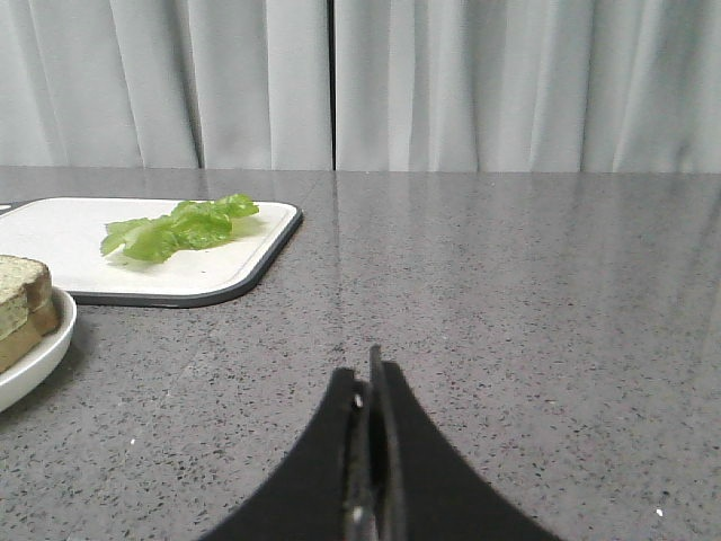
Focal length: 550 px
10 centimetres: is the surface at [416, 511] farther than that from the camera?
no
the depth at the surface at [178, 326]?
~36.1 centimetres
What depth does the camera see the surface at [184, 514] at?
~21.9 centimetres
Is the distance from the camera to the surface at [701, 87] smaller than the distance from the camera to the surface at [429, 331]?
no
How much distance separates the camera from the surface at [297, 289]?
~41.2 centimetres
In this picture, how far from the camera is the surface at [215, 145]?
~79.8 centimetres
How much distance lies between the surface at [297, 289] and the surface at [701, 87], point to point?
~59.6 centimetres
